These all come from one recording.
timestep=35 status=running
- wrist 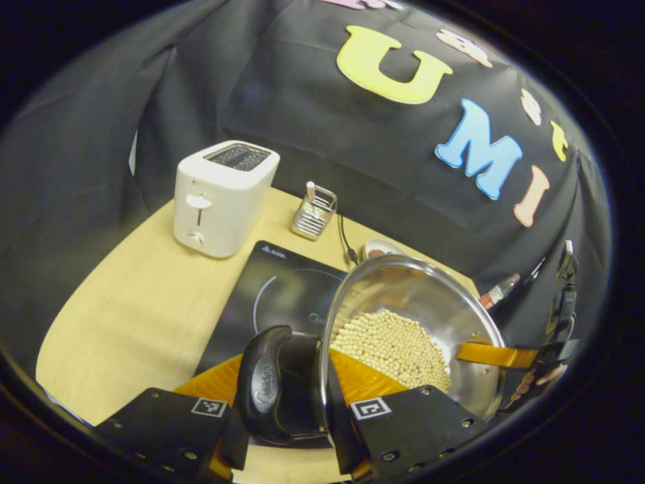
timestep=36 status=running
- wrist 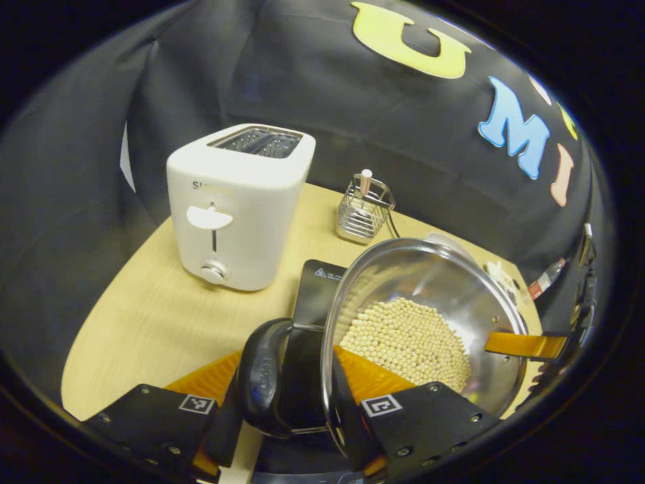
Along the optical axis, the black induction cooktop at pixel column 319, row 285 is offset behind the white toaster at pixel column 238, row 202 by 0.072 m.
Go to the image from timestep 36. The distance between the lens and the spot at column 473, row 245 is 0.630 m.
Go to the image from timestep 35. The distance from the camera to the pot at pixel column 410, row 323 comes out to 0.250 m.
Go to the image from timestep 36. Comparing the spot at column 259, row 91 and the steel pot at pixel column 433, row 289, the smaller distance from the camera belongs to the steel pot at pixel column 433, row 289.
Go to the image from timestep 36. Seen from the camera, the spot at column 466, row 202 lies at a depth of 0.570 m.
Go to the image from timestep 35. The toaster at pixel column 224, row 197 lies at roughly 0.278 m from the camera.
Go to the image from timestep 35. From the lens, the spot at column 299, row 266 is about 0.370 m away.
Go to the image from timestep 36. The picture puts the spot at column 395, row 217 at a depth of 0.555 m.
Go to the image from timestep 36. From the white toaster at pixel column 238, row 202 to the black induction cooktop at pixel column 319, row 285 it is 0.136 m.
